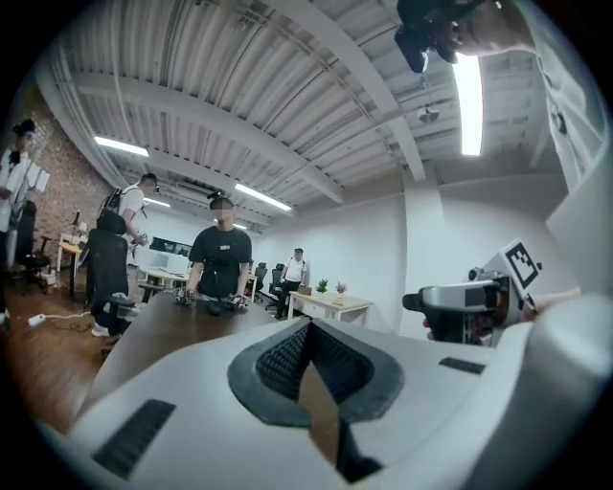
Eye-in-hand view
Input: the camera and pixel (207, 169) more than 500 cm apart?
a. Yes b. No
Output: b. No
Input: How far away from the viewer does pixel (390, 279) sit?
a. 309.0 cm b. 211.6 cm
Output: b. 211.6 cm
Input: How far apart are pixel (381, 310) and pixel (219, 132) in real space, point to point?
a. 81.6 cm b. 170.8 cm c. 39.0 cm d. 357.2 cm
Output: d. 357.2 cm
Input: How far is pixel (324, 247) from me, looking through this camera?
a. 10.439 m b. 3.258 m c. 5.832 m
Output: b. 3.258 m
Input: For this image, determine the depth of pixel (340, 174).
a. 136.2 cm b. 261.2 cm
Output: b. 261.2 cm
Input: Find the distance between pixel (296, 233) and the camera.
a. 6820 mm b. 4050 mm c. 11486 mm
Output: b. 4050 mm
